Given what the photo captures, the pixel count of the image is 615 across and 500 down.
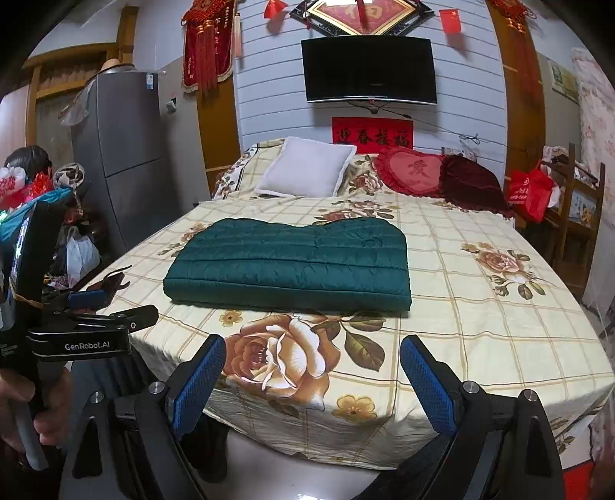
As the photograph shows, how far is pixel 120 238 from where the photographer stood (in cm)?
109.2

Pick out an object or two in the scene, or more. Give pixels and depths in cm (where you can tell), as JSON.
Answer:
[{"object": "framed red decoration", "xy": [361, 15]}, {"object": "whole black wall-mounted television", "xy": [368, 71], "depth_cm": 92.1}]

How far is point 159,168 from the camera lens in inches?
52.13

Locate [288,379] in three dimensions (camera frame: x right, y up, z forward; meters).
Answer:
(-0.028, -0.148, 0.306)

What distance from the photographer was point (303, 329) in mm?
385

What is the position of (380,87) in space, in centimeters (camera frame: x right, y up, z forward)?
(39.3, 100.1, 96.1)

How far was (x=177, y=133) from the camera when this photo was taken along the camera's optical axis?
1485 mm

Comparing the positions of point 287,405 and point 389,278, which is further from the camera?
point 389,278

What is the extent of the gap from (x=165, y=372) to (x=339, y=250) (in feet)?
1.396

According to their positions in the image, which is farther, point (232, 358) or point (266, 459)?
point (266, 459)

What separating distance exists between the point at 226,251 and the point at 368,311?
0.950ft

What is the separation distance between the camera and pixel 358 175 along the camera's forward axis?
123.5cm

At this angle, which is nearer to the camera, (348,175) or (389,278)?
(389,278)

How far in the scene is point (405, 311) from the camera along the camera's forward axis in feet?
1.290

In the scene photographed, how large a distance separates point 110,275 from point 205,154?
1.317 metres

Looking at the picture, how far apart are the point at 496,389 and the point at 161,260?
84.4 cm

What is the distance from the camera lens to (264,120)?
4.361 feet

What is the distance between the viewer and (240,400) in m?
0.342
